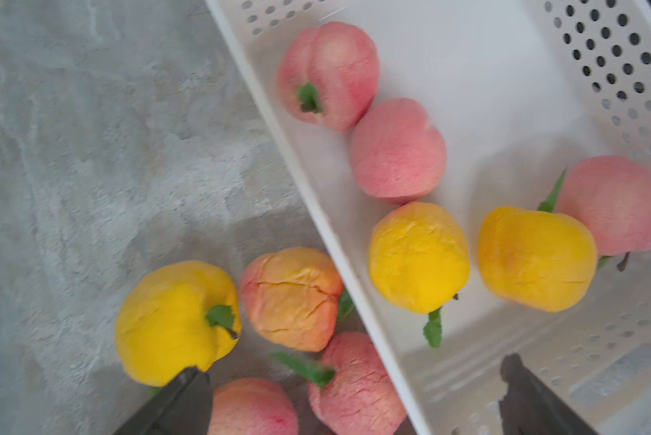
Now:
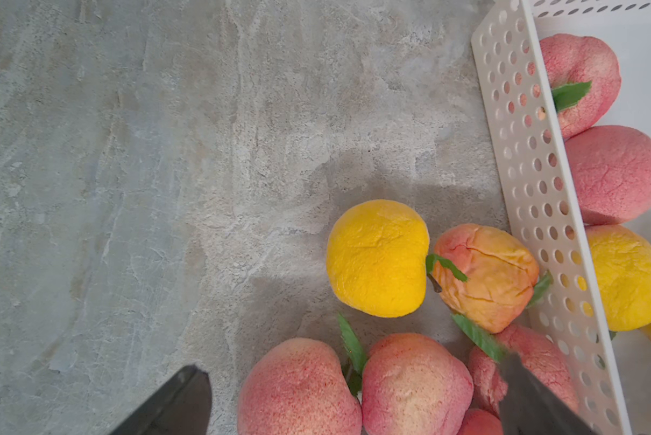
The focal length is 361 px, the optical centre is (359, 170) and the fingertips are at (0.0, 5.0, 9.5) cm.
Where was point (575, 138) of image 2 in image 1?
[356, 126]
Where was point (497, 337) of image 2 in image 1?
[321, 355]
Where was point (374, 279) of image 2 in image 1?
[142, 359]
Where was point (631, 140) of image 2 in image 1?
[387, 119]
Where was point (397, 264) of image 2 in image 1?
[158, 338]
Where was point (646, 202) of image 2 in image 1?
[429, 171]
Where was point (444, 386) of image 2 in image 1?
out of view
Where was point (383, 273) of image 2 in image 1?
[147, 351]
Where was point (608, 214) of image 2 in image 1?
[397, 195]
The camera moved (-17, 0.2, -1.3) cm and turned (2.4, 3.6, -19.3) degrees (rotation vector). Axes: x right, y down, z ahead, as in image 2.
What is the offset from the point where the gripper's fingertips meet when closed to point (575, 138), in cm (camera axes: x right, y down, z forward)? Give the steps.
Same point in image 1: (356, 126)
Lens distortion: small
Corrected for the turn = (356, 126) rotated by (-2.4, -3.6, 19.3) degrees = (346, 139)
Disparity in x = 346 - 575 = -229 px
Pixels from centre = 346 - 359 = -13 px
Depth = (focal length × move right - pixels from centre × move ahead) / disparity = (361 × (-17) - (-13) × (-1.3)) / (-229) = (-6137 - 16.9) / (-229) = -6153.9 / (-229) = 26.9 cm
Right of the camera ≈ 16.1 cm
Down from the camera ≈ -2.2 cm
From the fingertips = (right, down, depth) - fingertips = (16.1, -2.2, 26.9) - (0.0, 5.0, 9.5) = (16.1, -7.2, 17.4) cm
Between the fingers? no
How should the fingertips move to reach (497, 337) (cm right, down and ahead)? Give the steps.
Same point in image 1: (321, 355)
Lens distortion: small
Corrected for the turn = (321, 355) rotated by (-2.4, -3.6, 19.3) degrees = (233, 349)
Disparity in x = 233 - 497 = -264 px
Pixels from centre = 233 - 359 = -126 px
Depth = (focal length × move right - pixels from centre × move ahead) / disparity = (361 × (-17) - (-126) × (-1.3)) / (-264) = (-6137 - 163.8) / (-264) = -6300.8 / (-264) = 23.9 cm
Right of the camera ≈ 9.2 cm
Down from the camera ≈ 10.3 cm
From the fingertips = (right, down, depth) - fingertips = (9.2, 10.3, 23.9) - (0.0, 5.0, 9.5) = (9.2, 5.3, 14.4) cm
Between the fingers? no
